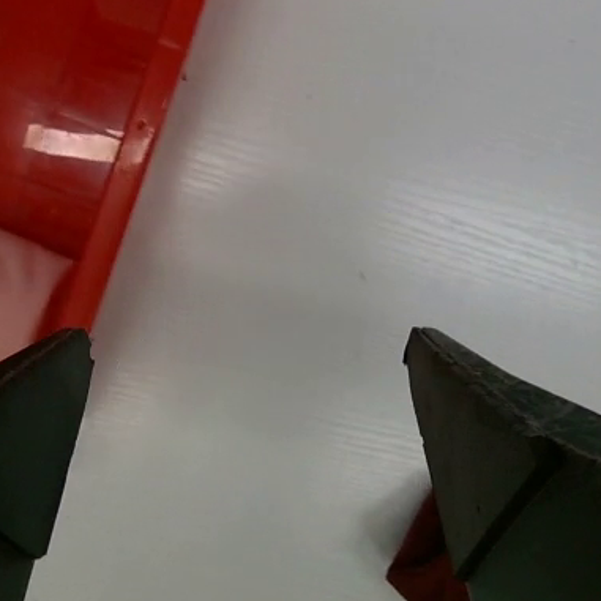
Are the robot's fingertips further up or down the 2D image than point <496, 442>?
Up
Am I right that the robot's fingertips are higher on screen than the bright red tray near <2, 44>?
No
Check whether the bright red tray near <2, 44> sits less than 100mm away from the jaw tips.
No
